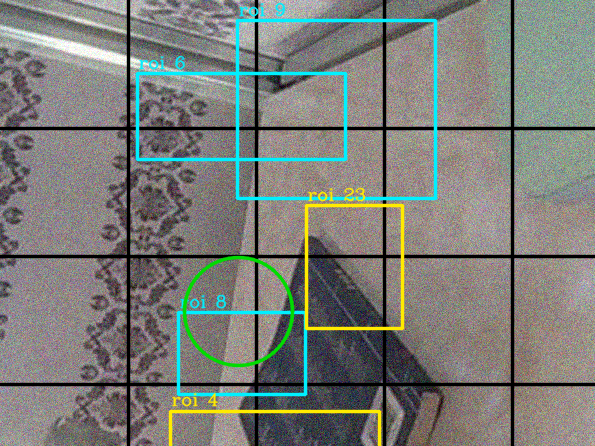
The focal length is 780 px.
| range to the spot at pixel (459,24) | 0.364 m |
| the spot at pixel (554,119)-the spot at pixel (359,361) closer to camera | the spot at pixel (554,119) |
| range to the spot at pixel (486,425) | 0.286 m |
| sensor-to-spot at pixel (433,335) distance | 0.336 m |
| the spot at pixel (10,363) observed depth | 0.640 m |
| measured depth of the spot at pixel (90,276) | 0.662 m |
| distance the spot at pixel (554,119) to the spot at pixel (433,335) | 0.144 m |
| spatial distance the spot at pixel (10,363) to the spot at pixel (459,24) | 0.462 m |
